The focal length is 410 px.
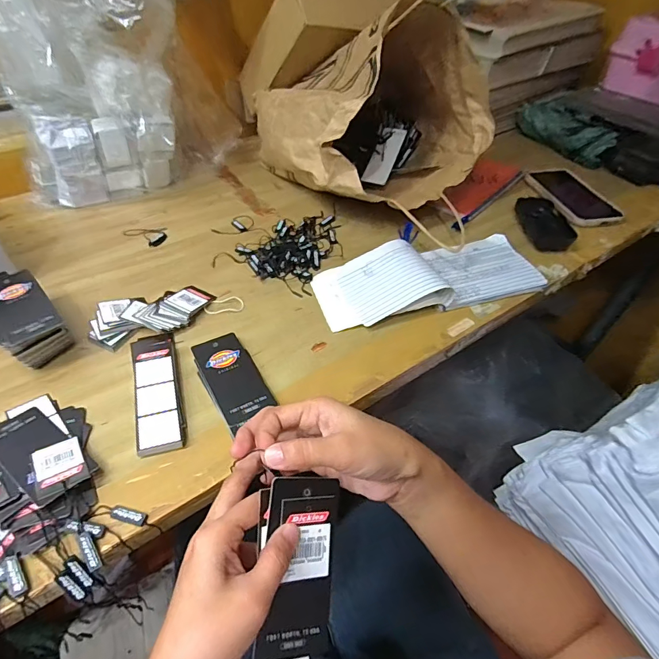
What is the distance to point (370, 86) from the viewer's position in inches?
19.83

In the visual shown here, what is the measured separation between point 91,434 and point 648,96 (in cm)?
108.1

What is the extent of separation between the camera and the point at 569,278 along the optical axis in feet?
1.891

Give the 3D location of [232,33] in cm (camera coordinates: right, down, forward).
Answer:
(-17.0, -49.7, 71.1)

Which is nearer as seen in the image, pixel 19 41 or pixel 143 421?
pixel 143 421

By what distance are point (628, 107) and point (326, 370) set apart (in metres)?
0.821

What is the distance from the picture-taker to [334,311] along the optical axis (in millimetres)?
479

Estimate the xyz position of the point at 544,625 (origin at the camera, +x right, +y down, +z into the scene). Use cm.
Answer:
(14.9, 20.9, 28.8)

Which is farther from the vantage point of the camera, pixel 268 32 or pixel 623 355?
pixel 623 355

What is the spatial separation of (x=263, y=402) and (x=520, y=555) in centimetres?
23.4

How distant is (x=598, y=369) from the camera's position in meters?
1.176

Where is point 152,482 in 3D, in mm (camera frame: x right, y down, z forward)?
(-149, 128, 321)

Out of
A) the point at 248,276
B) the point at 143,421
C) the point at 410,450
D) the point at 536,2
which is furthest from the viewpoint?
the point at 536,2

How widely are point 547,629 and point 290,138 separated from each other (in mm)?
606

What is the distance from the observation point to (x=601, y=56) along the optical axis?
0.932 m

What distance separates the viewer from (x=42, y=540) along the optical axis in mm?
278

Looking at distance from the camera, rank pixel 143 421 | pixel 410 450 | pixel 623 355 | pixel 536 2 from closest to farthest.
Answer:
pixel 410 450 → pixel 143 421 → pixel 536 2 → pixel 623 355

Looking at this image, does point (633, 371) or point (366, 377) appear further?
point (633, 371)

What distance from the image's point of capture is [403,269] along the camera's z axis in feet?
1.623

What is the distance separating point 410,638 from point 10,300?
547 millimetres

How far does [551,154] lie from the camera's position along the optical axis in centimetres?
83.1

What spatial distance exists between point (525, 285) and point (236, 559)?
459 mm

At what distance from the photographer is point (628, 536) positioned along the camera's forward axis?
61.5 centimetres
